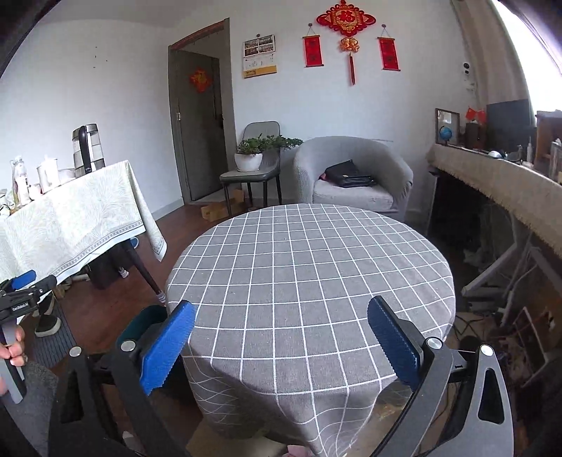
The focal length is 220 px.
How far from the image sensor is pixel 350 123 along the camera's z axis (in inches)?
58.29

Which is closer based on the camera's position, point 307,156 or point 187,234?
point 307,156

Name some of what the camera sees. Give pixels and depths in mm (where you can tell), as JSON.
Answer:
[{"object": "round table", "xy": [309, 267], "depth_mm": 328}, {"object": "long sideboard", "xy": [499, 183]}]

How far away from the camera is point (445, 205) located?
1226 mm

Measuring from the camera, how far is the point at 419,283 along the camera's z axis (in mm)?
264

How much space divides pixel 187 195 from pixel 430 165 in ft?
8.57

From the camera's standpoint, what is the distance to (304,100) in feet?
4.96

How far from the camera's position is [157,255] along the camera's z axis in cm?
78.9

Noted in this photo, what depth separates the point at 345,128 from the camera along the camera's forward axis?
1515mm

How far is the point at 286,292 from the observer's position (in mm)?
281

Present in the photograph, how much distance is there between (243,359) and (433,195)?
1.61 meters

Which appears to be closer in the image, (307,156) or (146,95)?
(307,156)

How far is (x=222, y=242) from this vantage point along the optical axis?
41.6 cm

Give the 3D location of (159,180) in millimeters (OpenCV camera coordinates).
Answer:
(-1339, -625, 2066)

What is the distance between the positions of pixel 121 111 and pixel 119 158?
47.7 cm

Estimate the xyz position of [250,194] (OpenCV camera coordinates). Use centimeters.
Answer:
(-28.0, -39.5, 197.6)

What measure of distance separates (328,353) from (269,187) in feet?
6.16

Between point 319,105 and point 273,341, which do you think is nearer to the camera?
point 273,341
